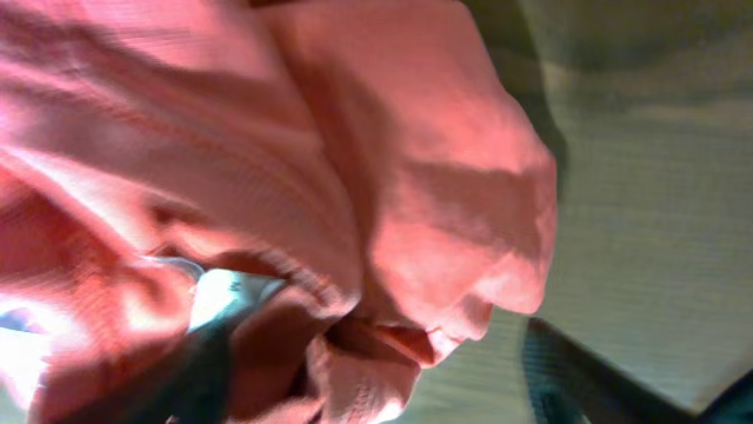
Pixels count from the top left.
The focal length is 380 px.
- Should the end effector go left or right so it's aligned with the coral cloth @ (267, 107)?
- left
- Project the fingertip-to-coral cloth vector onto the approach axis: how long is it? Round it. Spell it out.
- four centimetres
